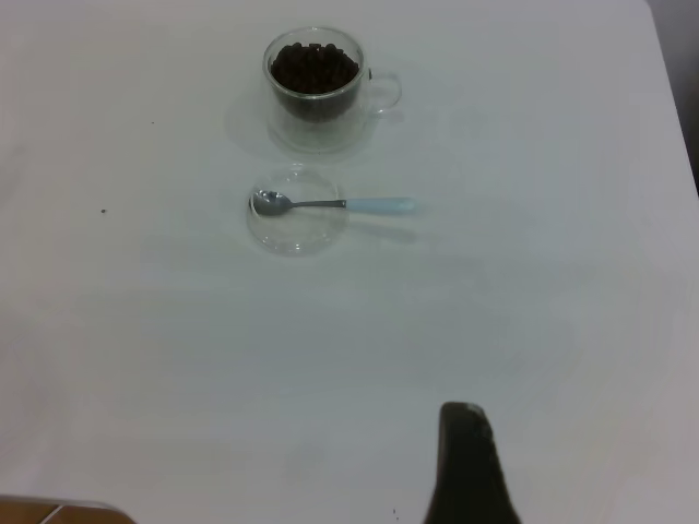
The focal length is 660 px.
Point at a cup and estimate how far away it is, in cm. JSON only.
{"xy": [323, 122], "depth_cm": 58.9}
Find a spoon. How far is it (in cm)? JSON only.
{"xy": [270, 202], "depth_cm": 57.0}
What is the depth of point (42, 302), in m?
0.53
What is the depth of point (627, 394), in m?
0.48
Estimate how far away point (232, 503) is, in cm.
44.6
